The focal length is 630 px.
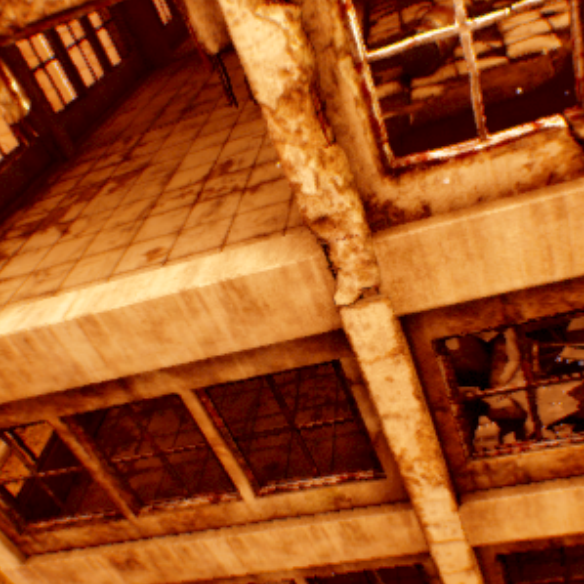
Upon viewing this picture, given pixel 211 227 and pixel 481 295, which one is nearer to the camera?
pixel 481 295

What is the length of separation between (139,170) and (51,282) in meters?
2.52

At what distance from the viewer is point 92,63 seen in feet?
162

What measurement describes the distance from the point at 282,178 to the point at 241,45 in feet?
8.15

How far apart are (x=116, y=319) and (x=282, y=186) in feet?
6.60

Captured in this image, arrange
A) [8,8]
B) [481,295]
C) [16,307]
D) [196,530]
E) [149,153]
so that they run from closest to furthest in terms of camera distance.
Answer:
1. [8,8]
2. [481,295]
3. [16,307]
4. [196,530]
5. [149,153]

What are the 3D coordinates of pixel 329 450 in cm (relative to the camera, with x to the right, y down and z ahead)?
(43, 183, 712)

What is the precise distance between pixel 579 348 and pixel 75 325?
5206 mm

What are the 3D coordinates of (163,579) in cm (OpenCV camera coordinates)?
(-147, 331, 712)

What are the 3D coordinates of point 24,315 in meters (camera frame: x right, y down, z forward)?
(-2.27, 0.21, 5.40)

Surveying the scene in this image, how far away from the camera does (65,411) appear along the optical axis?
5.86 meters

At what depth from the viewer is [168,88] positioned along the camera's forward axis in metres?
11.8

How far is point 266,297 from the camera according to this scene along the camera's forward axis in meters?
4.73

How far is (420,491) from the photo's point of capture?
5691 millimetres

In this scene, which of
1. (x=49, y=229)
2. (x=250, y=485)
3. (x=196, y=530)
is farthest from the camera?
(x=49, y=229)

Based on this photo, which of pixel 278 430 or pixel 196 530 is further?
pixel 196 530

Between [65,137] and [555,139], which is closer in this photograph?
[555,139]

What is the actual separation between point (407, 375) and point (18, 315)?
131 inches

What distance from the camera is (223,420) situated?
583cm

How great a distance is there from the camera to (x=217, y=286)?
4.72 m

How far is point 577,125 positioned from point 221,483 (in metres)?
5.40

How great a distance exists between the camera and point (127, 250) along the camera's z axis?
5.96m

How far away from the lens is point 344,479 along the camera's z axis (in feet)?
20.0
